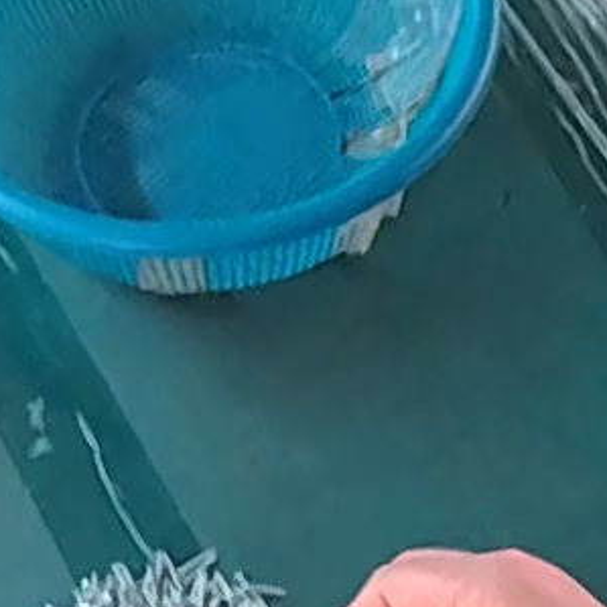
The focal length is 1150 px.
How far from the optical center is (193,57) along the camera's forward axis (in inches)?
27.25

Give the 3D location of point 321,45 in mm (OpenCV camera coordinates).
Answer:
(10, -149, 684)

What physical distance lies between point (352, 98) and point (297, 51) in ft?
0.16

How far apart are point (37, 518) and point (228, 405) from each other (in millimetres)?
109

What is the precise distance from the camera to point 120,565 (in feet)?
1.69

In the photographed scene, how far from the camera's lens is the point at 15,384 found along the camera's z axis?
0.57m

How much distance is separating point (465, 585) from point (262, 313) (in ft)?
0.82

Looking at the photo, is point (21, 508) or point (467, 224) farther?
point (467, 224)

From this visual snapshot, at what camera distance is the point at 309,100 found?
669 mm

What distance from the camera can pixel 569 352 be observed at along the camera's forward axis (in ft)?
1.91

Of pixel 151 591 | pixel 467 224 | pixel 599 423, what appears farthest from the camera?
pixel 467 224

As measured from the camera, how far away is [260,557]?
525mm

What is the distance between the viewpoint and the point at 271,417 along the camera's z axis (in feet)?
1.86

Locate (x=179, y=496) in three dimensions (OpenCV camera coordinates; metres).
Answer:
(-0.059, 0.092, 0.541)

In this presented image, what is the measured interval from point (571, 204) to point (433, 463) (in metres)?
0.17

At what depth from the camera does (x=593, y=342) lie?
583 millimetres

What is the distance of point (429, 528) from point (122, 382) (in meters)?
0.17

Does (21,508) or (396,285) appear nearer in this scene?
(21,508)

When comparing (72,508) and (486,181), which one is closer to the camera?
(72,508)

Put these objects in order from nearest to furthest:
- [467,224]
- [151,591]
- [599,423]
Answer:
1. [151,591]
2. [599,423]
3. [467,224]

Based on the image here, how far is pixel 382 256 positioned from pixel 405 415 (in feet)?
0.29

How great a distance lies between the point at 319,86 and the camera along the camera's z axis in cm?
67.8

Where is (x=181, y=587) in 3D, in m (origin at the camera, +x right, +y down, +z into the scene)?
(-0.055, 0.129, 0.511)
